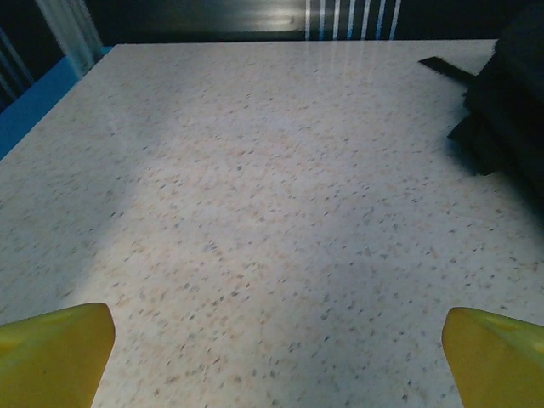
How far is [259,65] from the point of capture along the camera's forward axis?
0.390 m

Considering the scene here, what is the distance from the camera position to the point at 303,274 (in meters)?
0.201

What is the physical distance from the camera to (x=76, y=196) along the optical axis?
0.260 m

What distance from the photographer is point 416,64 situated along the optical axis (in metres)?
0.368

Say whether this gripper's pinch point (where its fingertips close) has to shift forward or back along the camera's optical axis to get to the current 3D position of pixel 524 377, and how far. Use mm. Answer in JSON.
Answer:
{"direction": "back", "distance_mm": 29}

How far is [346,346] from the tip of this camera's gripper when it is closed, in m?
0.096

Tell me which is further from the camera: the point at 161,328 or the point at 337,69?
the point at 337,69

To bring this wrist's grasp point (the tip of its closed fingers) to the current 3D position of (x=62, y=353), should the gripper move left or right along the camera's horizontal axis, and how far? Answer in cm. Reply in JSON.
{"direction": "left", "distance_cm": 4.9}

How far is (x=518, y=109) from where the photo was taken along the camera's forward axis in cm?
21.7

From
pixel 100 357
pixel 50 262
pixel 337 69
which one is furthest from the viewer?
pixel 337 69

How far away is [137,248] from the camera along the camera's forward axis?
0.222 metres

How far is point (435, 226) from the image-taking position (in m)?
0.218

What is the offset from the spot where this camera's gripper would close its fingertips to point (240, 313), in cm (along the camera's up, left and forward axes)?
(-2.8, 1.9, 9.4)

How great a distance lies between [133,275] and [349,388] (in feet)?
0.466

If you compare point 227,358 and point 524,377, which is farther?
point 227,358

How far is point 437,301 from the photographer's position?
184mm

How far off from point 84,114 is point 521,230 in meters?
0.397

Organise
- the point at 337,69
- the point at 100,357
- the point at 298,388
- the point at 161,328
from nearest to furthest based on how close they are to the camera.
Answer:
the point at 100,357
the point at 298,388
the point at 161,328
the point at 337,69

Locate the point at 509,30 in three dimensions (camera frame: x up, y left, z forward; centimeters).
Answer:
(12.3, -16.9, 23.3)

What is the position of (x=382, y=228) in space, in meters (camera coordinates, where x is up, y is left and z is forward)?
(-0.016, -0.074, 0.220)

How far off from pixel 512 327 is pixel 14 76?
1.674ft

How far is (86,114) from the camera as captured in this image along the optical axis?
1.125 ft

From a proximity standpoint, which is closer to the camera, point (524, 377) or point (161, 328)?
point (524, 377)

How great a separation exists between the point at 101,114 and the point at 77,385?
322 mm

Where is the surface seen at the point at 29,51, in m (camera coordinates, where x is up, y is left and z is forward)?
(0.188, 0.300, 0.405)

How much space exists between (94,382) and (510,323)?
0.350 feet

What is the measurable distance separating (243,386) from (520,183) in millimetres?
235
